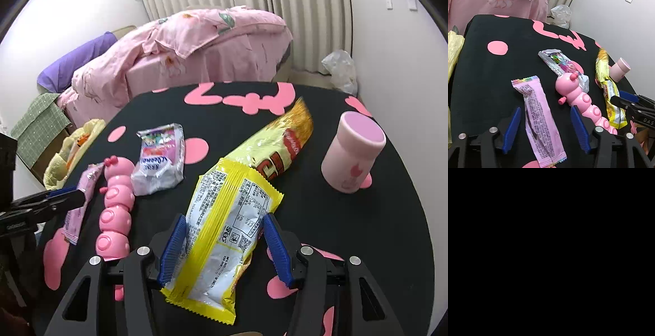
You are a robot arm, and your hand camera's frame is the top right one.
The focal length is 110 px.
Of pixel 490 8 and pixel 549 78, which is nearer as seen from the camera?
pixel 549 78

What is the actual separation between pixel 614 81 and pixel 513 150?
33.4 cm

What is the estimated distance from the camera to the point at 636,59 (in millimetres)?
633

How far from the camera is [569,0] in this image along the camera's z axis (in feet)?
5.56

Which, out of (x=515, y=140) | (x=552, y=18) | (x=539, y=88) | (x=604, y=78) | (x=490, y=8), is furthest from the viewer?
(x=552, y=18)

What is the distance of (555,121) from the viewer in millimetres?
137

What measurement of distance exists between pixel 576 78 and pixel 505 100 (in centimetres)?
9.9

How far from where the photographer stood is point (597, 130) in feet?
0.25

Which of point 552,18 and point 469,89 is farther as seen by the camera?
point 552,18

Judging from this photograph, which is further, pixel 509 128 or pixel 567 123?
pixel 567 123

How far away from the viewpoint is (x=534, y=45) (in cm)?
22.5

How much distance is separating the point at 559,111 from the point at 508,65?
0.337 ft

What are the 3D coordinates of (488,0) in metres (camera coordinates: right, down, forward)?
(-0.227, -0.308, 0.268)

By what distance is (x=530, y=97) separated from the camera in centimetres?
11.5

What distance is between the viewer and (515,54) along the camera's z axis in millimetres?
181

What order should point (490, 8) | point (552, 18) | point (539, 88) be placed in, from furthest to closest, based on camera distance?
point (552, 18), point (490, 8), point (539, 88)

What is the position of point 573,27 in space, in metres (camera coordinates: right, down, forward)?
(0.368, -0.900, 1.581)

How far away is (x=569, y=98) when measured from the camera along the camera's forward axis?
155mm

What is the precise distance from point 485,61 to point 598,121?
19.1 cm

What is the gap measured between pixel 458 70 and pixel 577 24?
171.9 cm

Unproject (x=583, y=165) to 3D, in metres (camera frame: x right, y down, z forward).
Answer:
(0.044, 0.107, 0.112)

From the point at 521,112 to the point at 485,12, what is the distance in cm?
41.8

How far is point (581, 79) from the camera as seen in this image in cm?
19.1
